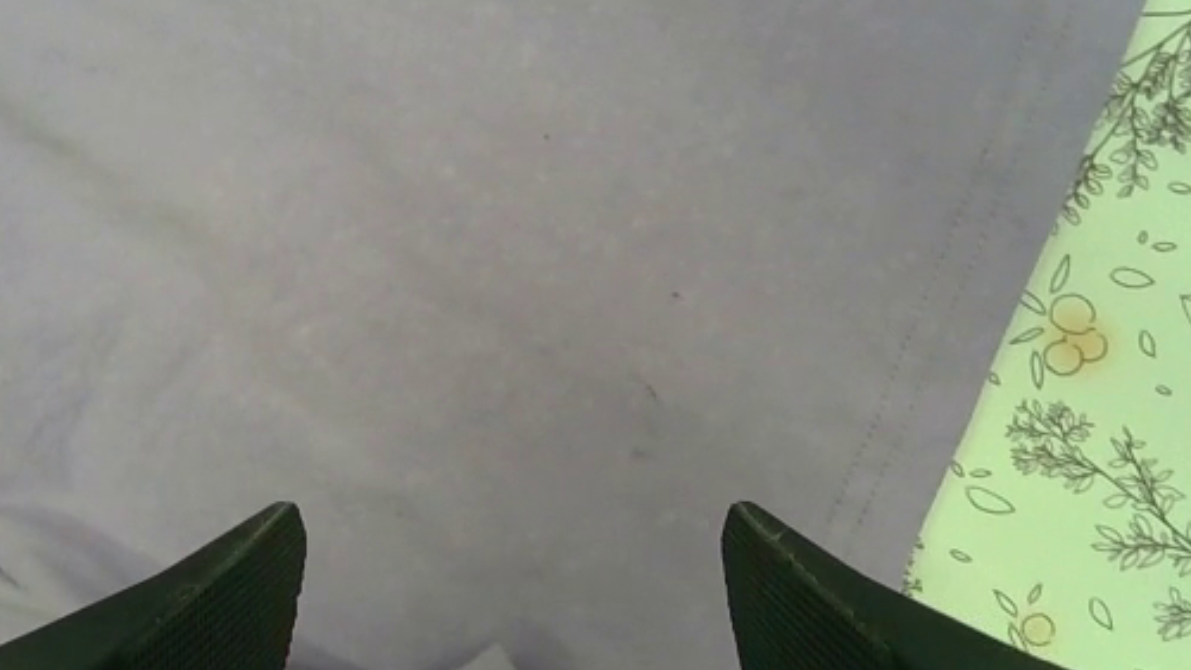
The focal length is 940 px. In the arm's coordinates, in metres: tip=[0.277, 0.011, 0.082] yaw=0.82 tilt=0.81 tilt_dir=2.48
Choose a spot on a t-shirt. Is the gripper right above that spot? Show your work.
T-shirt: pixel (509, 198)
Where the gripper would land: (546, 466)
Offset right in the image ≈ -0.008 m
Offset up in the image ≈ 0.063 m
Image right, in the arm's axes = (cos(yaw), sin(yaw)) = (cos(0.82), sin(0.82)) = (0.682, 0.731)
Image up, in the arm's axes = (-sin(yaw), cos(yaw)) = (-0.731, 0.682)
Move = offset right × image right + offset up × image up = -0.008 × (0.682, 0.731) + 0.063 × (-0.731, 0.682) = (-0.052, 0.037) m
New position = tip + move = (0.277, 0.011) + (-0.052, 0.037) = (0.225, 0.048) m
Distance to move = √((-0.052)² + 0.037²) = 0.064 m
Lined up (within 0.02 m)? 0.064 ≥ 0.02, so no
